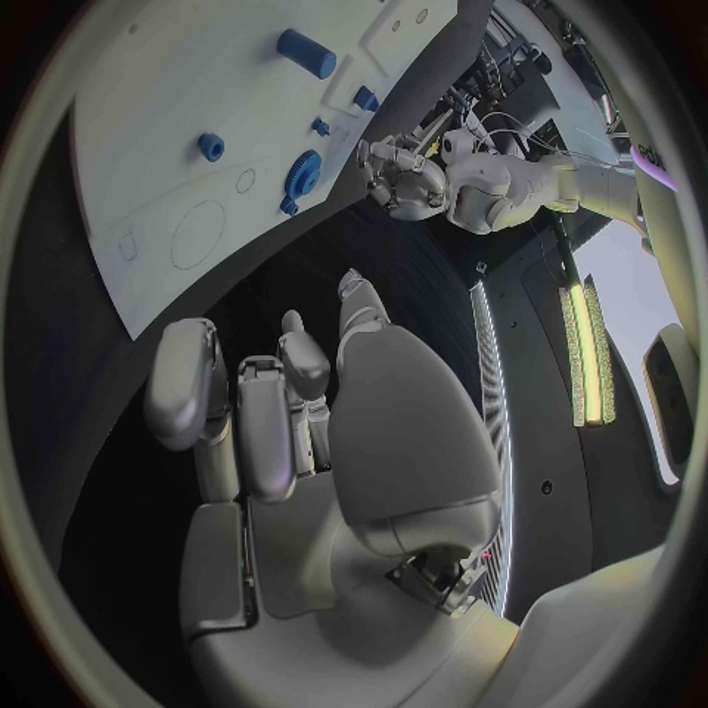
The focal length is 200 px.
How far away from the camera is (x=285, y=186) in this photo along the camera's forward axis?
219 millimetres

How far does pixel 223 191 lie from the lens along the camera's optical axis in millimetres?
137

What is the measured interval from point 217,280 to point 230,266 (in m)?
0.028

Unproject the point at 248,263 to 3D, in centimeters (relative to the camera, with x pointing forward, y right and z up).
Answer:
(30.6, -17.3, 12.5)

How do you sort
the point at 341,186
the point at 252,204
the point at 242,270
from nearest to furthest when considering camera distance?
the point at 252,204 < the point at 242,270 < the point at 341,186

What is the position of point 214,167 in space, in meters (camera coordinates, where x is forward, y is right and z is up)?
(0.110, -0.106, 0.118)

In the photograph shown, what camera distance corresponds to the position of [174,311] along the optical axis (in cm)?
18.5

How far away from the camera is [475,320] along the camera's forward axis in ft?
8.981

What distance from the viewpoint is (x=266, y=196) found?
20.2cm

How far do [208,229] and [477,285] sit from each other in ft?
12.277

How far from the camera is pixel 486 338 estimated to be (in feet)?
8.141

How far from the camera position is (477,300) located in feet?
9.324

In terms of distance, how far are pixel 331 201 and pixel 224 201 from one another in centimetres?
36.3

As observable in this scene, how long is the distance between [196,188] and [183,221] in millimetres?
27

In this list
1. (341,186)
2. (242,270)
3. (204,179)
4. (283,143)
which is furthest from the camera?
(341,186)

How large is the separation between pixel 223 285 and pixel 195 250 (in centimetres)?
12.5

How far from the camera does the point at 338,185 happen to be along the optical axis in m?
0.407

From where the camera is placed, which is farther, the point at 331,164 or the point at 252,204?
the point at 331,164

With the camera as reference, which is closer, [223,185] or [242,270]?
[223,185]

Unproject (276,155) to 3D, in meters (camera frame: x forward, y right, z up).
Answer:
(0.162, -0.076, 0.167)

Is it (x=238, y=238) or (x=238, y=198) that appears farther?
(x=238, y=238)

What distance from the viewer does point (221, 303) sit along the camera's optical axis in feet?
0.939

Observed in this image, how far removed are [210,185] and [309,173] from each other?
14.1 cm
